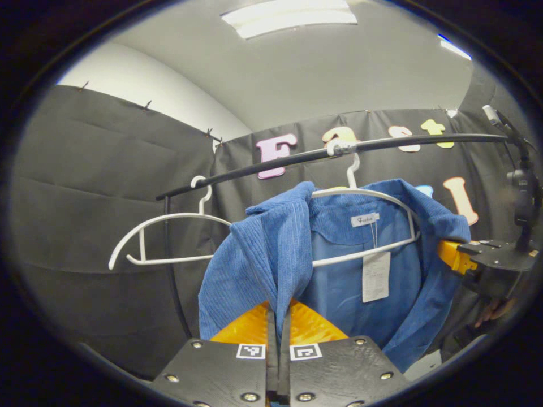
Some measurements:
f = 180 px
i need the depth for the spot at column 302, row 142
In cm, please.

around 105.9 centimetres

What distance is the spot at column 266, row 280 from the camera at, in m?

around 0.128 metres

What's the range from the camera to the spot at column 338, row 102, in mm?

around 2095 millimetres

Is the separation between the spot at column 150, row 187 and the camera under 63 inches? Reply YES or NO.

YES

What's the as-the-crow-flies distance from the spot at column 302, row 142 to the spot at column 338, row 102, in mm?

around 1772 millimetres

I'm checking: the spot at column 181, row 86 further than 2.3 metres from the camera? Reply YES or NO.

NO

